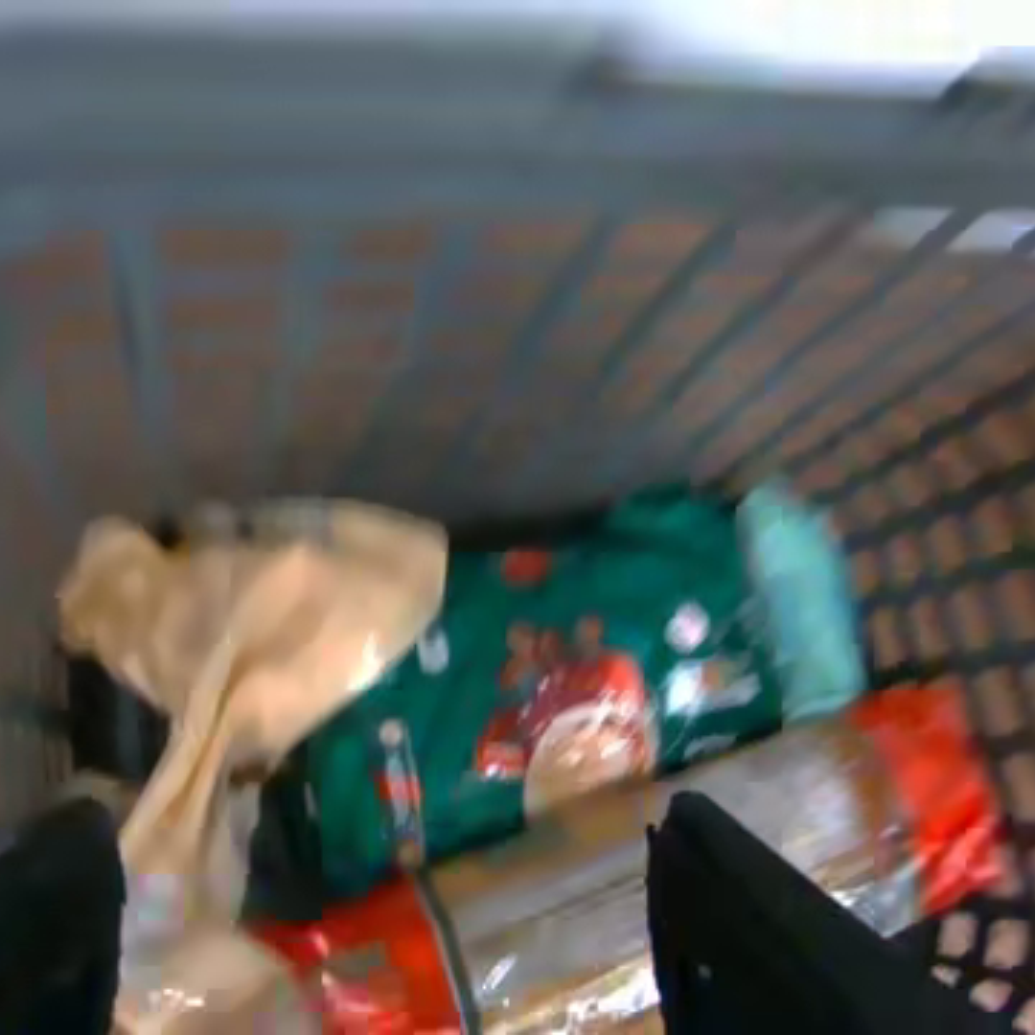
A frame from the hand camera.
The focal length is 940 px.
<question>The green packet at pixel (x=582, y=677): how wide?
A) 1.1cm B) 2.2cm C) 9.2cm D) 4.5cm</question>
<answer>C)</answer>
